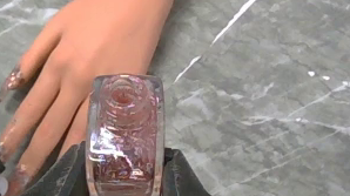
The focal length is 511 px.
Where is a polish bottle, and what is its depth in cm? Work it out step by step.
Pixel: (125, 137)
Edges: (86, 147), (164, 147)
Span in pixels = 164 - 86 = 78 px
Real span ≈ 2.0 cm
Depth = focal length · real span / span in pixels = 511 · 2.0 / 78 = 13.1 cm
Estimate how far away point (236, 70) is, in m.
0.375
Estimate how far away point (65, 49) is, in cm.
36.3
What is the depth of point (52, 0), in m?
0.412
